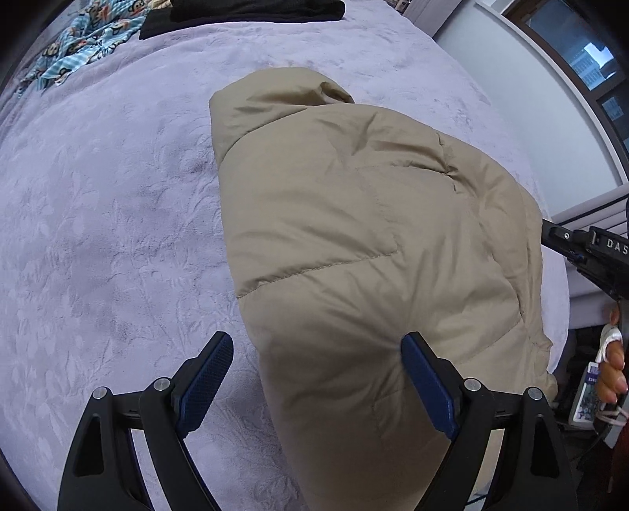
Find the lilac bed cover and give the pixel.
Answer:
(98, 235)

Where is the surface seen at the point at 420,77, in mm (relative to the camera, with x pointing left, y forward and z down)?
(-231, 373, -419)

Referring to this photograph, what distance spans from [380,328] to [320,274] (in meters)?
0.039

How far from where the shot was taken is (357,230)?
0.123 meters

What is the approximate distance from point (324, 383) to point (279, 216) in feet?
0.286

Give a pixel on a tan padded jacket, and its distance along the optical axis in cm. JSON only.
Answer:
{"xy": [374, 235], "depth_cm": 12.3}

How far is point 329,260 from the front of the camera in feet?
0.391

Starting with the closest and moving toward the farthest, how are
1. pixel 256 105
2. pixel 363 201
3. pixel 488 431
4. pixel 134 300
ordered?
1. pixel 488 431
2. pixel 363 201
3. pixel 256 105
4. pixel 134 300

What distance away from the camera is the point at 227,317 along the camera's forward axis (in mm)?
205

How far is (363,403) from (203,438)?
16.6cm

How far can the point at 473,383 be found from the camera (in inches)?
2.51

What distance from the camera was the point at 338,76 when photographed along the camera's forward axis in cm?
30.6

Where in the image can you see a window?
(581, 59)

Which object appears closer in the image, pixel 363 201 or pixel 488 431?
pixel 488 431

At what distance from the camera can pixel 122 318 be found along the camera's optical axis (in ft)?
0.617

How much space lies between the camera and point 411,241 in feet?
0.411

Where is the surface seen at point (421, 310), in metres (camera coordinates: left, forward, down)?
(-0.056, 0.119, 0.022)

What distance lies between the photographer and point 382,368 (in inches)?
4.29

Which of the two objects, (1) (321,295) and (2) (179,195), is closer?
(1) (321,295)

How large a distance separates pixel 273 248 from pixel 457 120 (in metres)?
0.486
